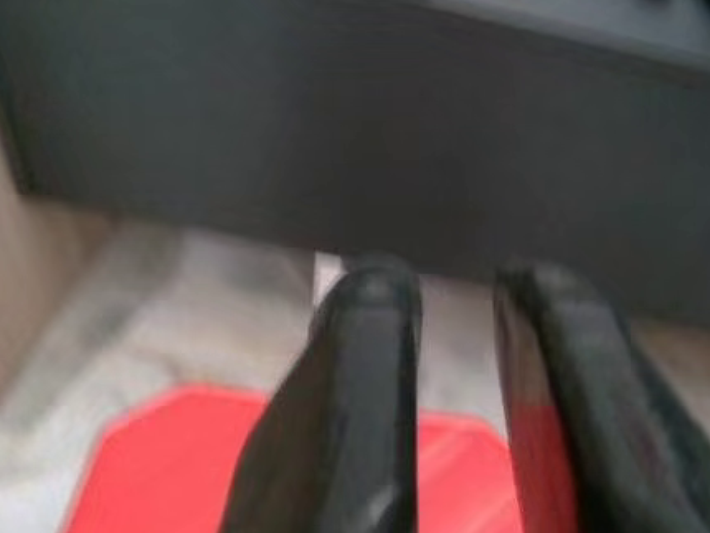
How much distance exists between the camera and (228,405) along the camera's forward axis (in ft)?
1.37

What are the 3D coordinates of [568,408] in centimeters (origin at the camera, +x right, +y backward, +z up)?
(2.1, -6.5, -1.4)

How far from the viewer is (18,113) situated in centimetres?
72.9

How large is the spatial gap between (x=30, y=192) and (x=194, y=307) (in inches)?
11.28

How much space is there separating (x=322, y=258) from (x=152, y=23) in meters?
0.31

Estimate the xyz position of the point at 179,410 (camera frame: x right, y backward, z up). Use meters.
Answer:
(-0.105, -0.412, -0.086)

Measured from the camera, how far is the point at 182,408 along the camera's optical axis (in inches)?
16.25

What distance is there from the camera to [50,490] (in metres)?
0.81

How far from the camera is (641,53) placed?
558 mm

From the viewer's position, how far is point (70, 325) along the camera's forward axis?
0.97 meters

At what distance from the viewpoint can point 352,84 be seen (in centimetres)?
63.2

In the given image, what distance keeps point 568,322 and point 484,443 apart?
362 mm

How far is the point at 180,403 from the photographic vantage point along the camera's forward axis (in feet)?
1.36

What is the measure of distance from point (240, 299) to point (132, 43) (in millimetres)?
469

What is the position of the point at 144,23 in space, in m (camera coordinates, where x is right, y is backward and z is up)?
(-0.190, -0.626, 0.222)

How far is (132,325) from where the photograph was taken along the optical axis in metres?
0.98

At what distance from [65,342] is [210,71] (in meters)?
0.49
